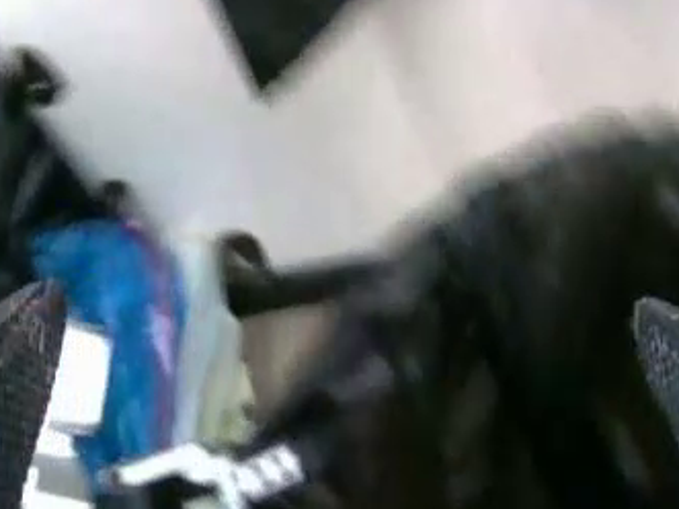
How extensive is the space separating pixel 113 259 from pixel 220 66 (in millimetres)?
208

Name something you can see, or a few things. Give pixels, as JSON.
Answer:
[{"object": "bag", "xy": [577, 395]}]

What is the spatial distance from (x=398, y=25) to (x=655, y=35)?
0.643 ft

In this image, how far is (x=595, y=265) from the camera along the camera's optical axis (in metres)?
0.360

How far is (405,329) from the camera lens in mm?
356

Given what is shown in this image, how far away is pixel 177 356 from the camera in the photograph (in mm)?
726

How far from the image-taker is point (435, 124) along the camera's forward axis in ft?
2.098

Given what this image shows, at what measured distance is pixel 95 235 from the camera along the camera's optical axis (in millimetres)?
754

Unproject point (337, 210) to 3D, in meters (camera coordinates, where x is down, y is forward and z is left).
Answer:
(-0.037, 0.750, 0.005)

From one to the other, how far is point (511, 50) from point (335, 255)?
30.1cm

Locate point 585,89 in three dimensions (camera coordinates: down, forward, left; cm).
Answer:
(-10.1, 57.6, -20.0)

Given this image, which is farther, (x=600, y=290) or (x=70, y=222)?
(x=70, y=222)

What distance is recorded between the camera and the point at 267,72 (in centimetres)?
47.9

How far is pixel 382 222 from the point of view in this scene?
74.1 cm

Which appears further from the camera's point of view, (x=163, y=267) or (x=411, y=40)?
(x=163, y=267)

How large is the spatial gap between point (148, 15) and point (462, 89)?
31.0 centimetres

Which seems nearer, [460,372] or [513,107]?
[460,372]

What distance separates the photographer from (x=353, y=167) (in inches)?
27.72
